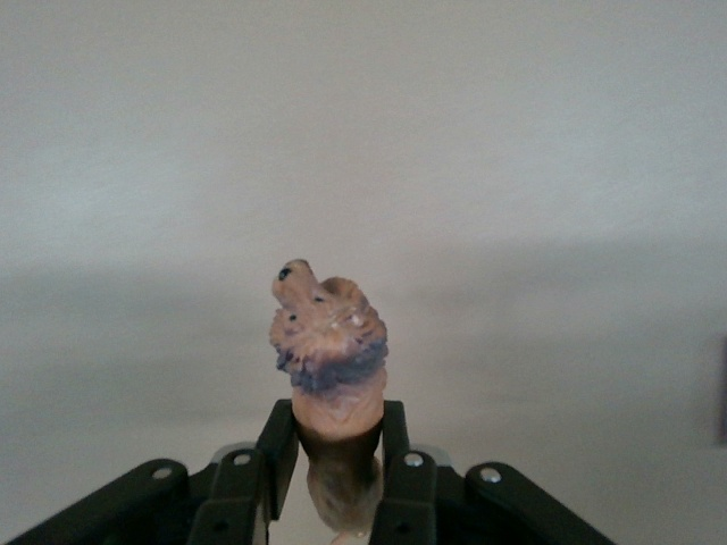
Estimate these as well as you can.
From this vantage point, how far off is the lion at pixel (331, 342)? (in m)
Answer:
0.110 m
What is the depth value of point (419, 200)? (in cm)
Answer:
29.6 cm
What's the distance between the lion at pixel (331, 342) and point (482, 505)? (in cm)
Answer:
5.3 cm
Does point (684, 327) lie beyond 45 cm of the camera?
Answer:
no
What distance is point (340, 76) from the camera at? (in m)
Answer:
0.285 m
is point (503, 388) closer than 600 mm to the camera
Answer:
yes
